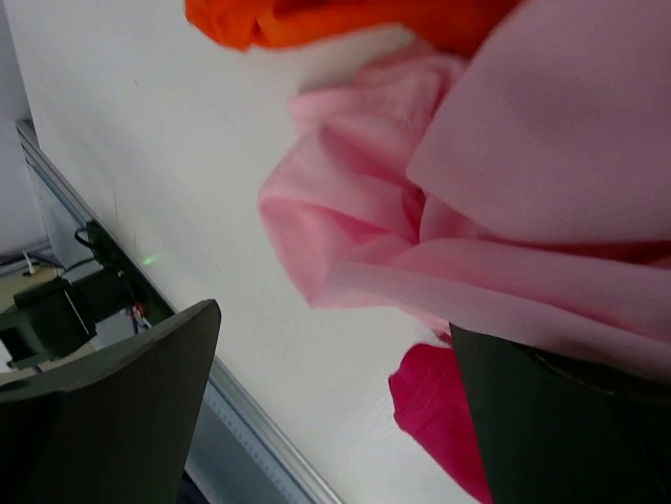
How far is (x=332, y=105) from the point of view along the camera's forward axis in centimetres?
18.9

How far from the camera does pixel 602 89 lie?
0.088m

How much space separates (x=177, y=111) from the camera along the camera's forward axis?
314 mm

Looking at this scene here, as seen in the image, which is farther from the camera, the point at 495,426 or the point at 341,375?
the point at 341,375

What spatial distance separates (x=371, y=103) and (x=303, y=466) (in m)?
0.427

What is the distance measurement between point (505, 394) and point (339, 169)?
9.9cm

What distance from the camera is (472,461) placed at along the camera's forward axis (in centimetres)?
17.7

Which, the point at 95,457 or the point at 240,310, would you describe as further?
the point at 240,310

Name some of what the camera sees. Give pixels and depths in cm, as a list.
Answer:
- pink shirt (493, 179): 10.7 cm

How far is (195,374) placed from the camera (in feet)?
0.415

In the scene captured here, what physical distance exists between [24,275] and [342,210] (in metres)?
0.833

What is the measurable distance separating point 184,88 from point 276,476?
1.561 feet

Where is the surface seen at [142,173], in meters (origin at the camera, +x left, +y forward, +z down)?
(0.194, 0.404, -0.083)

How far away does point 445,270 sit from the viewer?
0.365 feet

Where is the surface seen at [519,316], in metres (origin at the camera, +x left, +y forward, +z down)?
(-0.040, 0.090, 0.013)

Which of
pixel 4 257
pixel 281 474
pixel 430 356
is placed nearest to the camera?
pixel 430 356

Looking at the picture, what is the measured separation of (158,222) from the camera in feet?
1.406

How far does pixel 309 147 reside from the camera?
16.1cm
